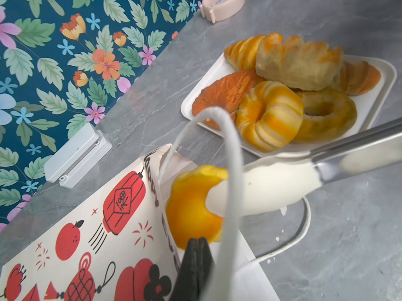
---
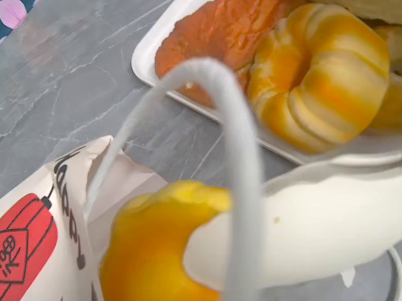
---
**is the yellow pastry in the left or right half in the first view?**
right

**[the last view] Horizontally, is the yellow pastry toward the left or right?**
right

